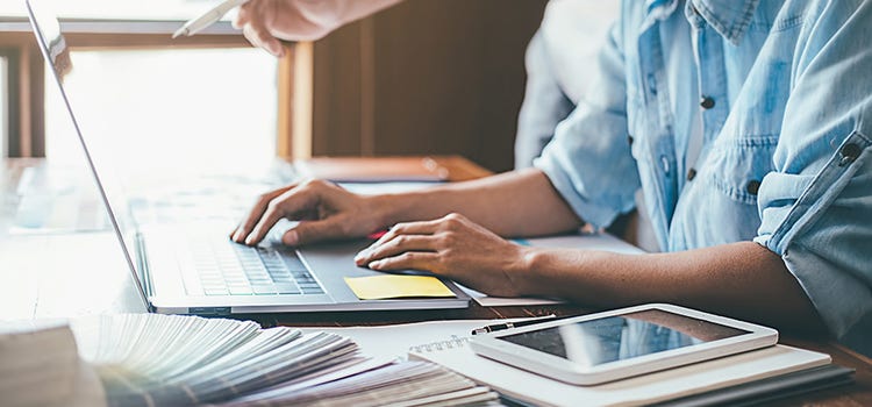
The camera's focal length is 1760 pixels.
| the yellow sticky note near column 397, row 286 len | 0.08 meters. |
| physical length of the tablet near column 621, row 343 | 0.19 meters. |
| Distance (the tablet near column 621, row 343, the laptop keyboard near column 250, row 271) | 0.38 meters. |
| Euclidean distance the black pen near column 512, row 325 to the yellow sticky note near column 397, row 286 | 0.14 meters. |
